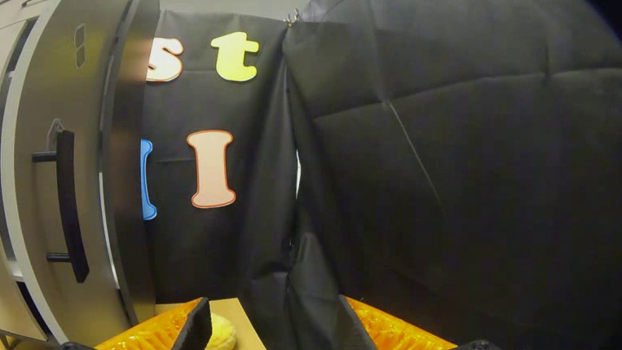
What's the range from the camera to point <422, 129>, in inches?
20.2
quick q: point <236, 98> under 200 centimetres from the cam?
yes
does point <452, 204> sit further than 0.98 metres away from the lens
no
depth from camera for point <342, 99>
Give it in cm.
70.6
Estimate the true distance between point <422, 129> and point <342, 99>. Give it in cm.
27.4
